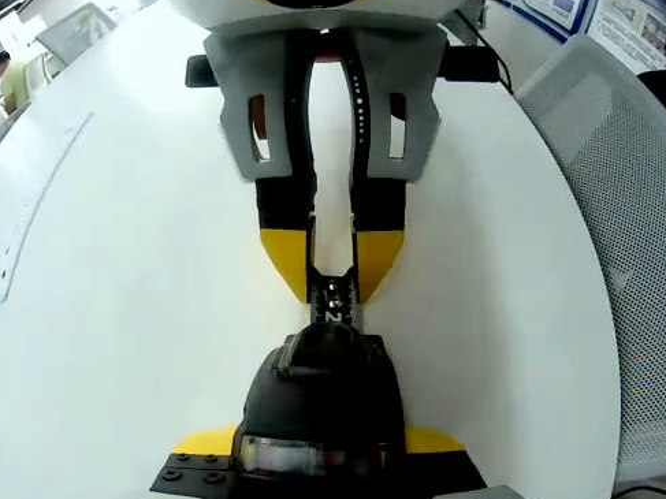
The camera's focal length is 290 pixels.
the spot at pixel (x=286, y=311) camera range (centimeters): 15.7
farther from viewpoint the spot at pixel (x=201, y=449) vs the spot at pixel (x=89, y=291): spot at pixel (x=89, y=291)
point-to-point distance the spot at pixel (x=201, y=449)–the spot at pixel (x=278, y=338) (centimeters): 8.3
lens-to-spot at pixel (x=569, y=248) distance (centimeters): 16.9
